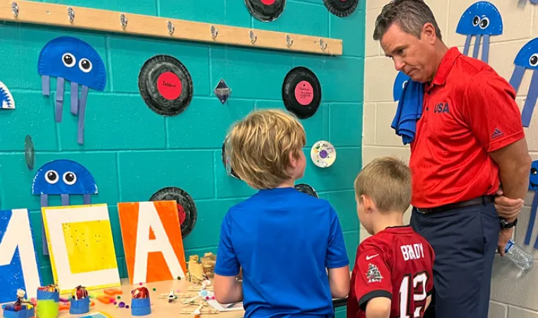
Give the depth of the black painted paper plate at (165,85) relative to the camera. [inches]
100.7
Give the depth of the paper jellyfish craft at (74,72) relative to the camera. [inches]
94.7
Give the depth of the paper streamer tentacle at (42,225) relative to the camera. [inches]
93.7
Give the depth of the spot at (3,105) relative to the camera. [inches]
91.1
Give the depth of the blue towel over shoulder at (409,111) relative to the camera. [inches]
96.8
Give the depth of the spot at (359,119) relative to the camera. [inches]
122.6
